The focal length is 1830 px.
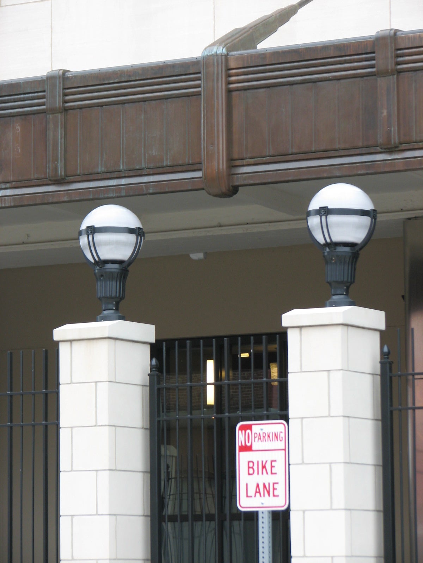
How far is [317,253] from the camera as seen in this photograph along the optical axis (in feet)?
71.7

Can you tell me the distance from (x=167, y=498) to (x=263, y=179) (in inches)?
135

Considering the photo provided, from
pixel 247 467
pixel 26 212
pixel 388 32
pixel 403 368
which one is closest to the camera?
pixel 247 467

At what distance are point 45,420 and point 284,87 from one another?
3.46 metres

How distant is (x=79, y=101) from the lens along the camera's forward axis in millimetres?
15242

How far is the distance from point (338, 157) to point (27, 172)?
308 cm

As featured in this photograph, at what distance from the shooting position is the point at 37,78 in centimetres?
1557

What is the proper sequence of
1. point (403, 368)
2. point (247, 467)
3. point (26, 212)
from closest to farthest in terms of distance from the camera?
point (247, 467) → point (26, 212) → point (403, 368)

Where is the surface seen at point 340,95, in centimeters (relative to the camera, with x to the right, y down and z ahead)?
(97, -140, 1379)

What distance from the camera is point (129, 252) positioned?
484 inches

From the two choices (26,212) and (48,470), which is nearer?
(26,212)

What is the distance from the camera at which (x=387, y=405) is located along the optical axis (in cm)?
1096

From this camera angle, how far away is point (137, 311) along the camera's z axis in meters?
23.5

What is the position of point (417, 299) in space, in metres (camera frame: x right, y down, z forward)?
(1.98, 0.17, 17.56)

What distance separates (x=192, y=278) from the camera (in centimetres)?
2308

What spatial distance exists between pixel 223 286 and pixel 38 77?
7.57 metres

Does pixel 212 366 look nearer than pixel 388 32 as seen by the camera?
No

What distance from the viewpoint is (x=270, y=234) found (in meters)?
19.7

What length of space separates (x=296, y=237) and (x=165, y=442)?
29.9 feet

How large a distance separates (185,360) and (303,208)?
230 inches

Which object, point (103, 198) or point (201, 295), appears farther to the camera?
point (201, 295)

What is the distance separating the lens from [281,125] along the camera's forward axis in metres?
14.1

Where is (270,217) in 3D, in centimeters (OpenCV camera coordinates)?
(59, -64, 1823)
